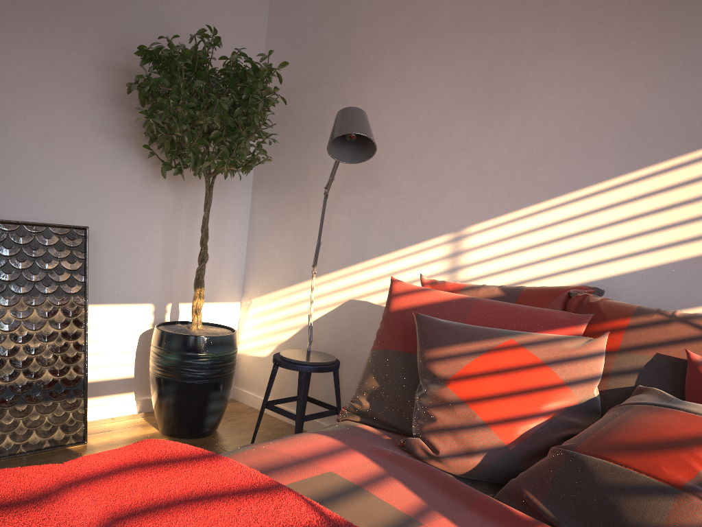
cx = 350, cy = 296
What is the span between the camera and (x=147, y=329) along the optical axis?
334 cm

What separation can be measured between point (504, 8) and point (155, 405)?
2.46m

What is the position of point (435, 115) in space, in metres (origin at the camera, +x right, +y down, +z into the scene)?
(0.39, -0.84, 2.82)

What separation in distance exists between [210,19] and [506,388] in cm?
269

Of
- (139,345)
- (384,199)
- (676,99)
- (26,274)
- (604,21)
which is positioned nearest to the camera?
(676,99)

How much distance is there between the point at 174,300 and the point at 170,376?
0.61 m

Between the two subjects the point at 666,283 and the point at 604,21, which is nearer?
the point at 666,283

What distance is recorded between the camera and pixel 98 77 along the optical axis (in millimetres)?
2939

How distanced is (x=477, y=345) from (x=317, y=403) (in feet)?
4.81

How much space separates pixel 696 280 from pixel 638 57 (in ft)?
2.77

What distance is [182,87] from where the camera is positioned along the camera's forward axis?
273 cm

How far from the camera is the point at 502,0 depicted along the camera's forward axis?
2.59 m

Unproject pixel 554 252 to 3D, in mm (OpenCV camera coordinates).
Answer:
(818, -180, 2442)

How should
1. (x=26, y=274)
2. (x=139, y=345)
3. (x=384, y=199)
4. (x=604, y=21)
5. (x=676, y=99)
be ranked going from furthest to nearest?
(x=139, y=345), (x=384, y=199), (x=26, y=274), (x=604, y=21), (x=676, y=99)

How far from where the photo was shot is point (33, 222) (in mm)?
2664

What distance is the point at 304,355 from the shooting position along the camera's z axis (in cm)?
299

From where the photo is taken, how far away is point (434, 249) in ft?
9.28

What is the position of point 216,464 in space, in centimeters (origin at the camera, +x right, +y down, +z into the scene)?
(-28, 35, 126)

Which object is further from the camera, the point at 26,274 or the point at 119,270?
the point at 119,270

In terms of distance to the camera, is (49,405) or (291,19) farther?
(291,19)

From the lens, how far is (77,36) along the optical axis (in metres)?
2.84

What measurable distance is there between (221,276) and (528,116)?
2.00 meters

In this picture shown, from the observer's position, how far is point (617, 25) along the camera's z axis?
227 centimetres
